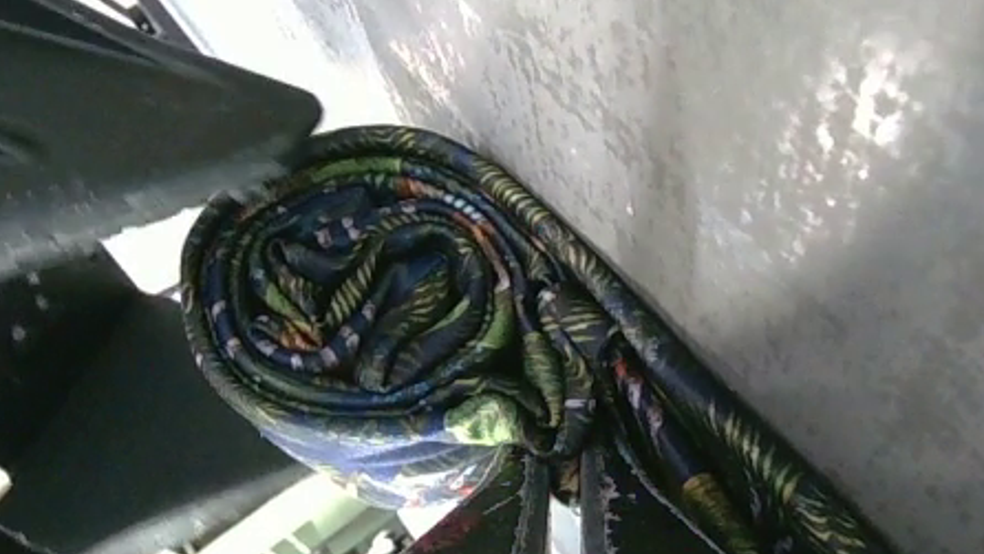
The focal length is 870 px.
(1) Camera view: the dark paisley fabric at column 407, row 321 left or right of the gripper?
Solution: left
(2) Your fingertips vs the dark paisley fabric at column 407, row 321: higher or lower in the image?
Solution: lower
